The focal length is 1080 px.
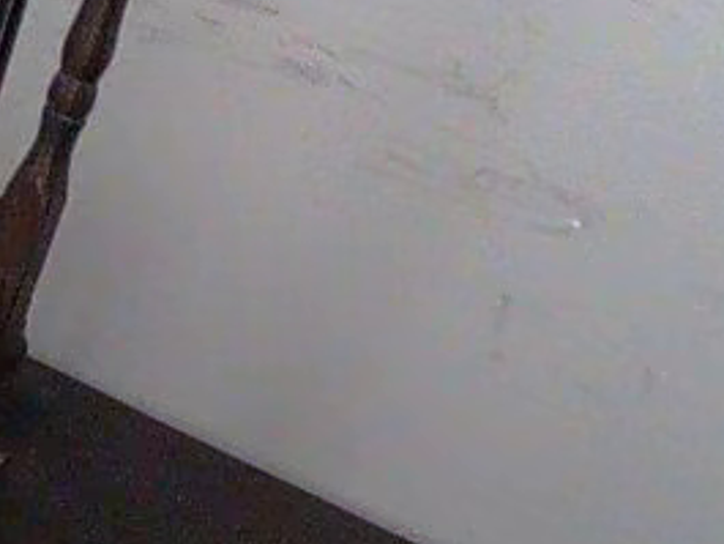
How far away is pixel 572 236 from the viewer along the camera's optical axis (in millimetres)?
433

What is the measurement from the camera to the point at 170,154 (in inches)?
17.54

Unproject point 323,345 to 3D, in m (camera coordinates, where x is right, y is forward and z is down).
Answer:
(-0.017, 0.460, 0.032)

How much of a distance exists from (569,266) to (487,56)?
0.287ft

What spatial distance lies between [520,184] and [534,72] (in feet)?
0.139

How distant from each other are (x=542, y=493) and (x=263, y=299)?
144 mm

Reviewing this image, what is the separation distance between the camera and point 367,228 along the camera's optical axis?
0.443 metres

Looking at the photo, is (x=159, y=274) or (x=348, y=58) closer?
(x=348, y=58)

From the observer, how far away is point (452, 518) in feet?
1.558

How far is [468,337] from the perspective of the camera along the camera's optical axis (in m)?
0.450

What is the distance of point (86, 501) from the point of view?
0.395 meters

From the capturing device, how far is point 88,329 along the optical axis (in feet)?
1.555

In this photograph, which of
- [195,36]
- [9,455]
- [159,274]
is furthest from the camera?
[159,274]

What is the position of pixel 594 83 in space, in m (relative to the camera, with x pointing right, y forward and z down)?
(0.083, 0.415, -0.068)

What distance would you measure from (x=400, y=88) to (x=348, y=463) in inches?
6.42

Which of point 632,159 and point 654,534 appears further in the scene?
point 654,534

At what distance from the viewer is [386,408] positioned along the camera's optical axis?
465 millimetres

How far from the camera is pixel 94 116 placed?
0.445m

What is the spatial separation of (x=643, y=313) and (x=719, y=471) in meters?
0.075

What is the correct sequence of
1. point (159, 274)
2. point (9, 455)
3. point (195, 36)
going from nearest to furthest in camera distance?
point (9, 455) < point (195, 36) < point (159, 274)

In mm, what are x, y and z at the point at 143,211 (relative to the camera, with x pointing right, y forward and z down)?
(-94, 454, -26)

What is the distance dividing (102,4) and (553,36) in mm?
200
